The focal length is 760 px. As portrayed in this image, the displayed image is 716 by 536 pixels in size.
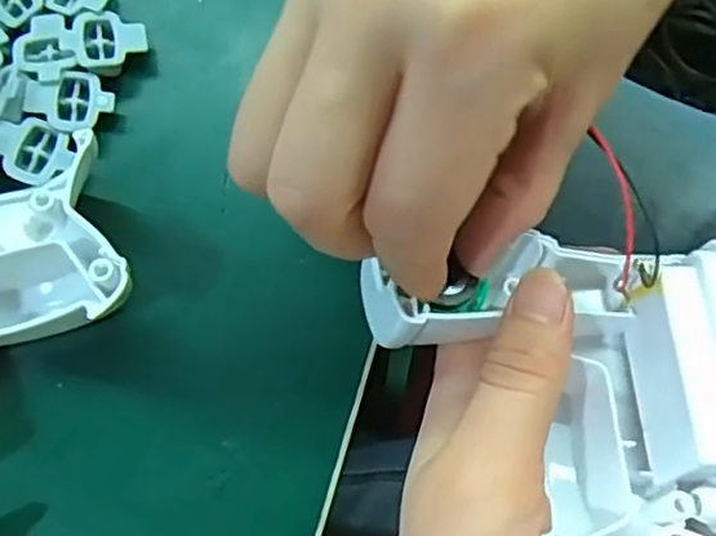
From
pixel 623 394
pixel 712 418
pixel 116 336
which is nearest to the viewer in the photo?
pixel 712 418

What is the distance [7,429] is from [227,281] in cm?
8.0

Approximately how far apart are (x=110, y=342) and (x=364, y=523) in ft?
0.711

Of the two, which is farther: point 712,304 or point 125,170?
point 125,170

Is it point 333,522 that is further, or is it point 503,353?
point 333,522

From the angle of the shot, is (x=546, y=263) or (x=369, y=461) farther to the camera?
(x=369, y=461)

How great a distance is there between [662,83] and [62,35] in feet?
3.395

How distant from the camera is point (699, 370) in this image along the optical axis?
19.4 centimetres

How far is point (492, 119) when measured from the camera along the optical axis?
5.95 inches

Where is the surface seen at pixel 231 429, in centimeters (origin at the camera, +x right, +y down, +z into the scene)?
(-3.9, 5.0, 23.3)

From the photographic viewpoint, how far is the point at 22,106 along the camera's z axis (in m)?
0.247

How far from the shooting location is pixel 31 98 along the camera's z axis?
24.8cm

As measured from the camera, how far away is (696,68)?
110.0cm

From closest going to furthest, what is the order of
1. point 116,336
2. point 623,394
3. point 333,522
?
1. point 623,394
2. point 116,336
3. point 333,522

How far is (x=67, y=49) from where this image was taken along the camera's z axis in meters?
0.253

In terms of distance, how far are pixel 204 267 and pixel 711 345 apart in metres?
0.152

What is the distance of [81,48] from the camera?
0.254 m

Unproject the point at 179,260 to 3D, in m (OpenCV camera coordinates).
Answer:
(-0.058, -0.002, 0.248)

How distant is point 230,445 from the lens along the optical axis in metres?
0.231

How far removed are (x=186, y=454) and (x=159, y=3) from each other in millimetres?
157

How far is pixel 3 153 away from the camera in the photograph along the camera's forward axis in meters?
0.243

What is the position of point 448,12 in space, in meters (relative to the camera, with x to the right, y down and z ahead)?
(0.016, -0.047, 0.138)

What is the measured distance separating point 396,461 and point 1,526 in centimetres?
24.6
